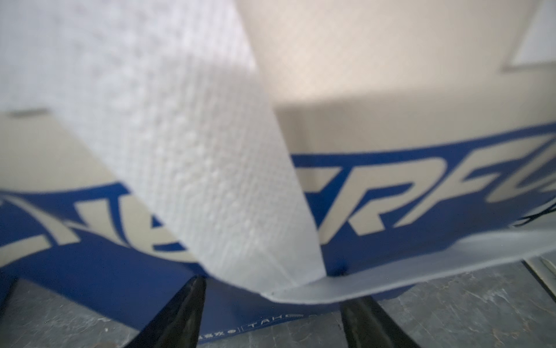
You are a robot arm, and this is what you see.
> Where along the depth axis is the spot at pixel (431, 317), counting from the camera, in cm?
The spot at pixel (431, 317) sits about 17.7 centimeters away.
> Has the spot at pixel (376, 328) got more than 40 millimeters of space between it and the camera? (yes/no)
yes
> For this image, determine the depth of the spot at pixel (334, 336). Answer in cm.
The depth is 16.9 centimeters.
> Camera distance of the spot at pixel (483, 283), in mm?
Looks like 190 millimeters.
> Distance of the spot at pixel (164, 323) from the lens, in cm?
It's about 6.5 centimeters away.
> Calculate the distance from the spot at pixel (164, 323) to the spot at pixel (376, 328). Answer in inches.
About 2.8 inches apart.
